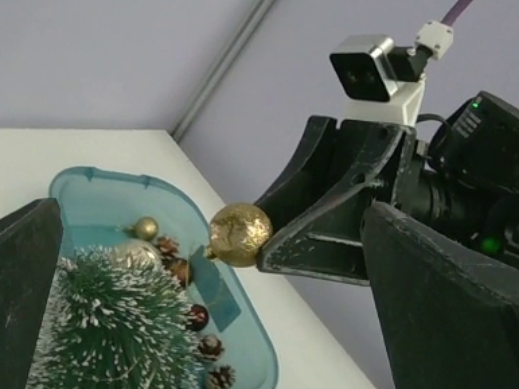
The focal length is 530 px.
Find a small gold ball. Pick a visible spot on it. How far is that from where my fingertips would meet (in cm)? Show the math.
Where the fingertips would meet: at (208, 215), depth ≈ 14.9 cm
Small gold ball: at (241, 228), depth ≈ 29.6 cm
Forward = object depth - fingertip depth = 29.6 - 14.9 = 14.7 cm
Right of the fingertips ≈ 2.0 cm
Down from the fingertips ≈ 2.6 cm
Distance = sqrt(forward^2 + right^2 + down^2) = sqrt(14.7^2 + 2.0^2 + 2.6^2) = 15.1 cm
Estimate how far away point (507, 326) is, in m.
0.075
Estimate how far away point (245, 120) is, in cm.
108.0
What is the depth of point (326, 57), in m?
0.968
